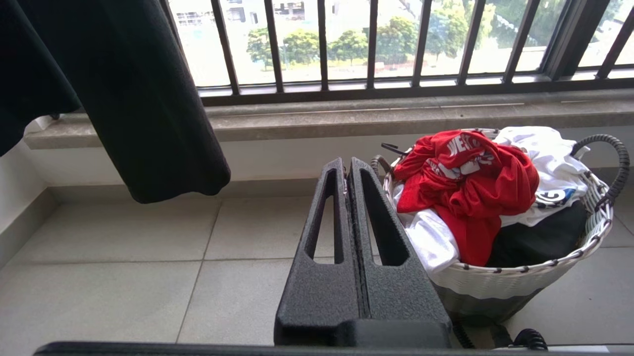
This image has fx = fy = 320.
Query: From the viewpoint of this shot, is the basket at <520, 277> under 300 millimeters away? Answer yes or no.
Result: no
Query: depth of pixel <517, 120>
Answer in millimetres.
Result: 843 millimeters
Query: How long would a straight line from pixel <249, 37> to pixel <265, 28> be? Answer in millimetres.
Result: 51 millimeters
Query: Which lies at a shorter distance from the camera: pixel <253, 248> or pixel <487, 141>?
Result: pixel <487, 141>
